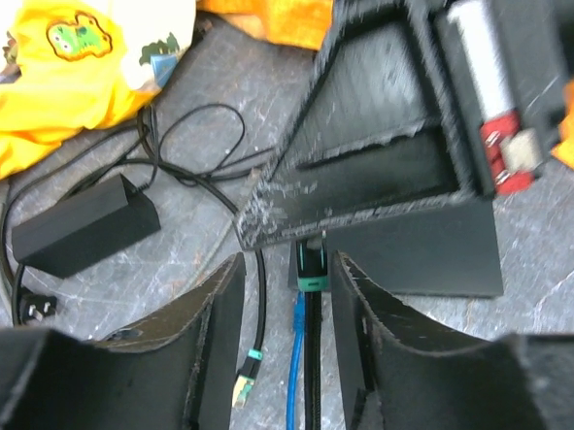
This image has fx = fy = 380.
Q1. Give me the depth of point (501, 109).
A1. Maybe 3.7 in.

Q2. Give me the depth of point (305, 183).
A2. Maybe 5.2 in.

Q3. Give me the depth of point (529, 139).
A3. Maybe 3.5 in.

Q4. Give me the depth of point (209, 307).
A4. Maybe 3.7 in.

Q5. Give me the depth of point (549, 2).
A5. Maybe 3.3 in.

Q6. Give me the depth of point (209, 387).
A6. Maybe 3.4 in.

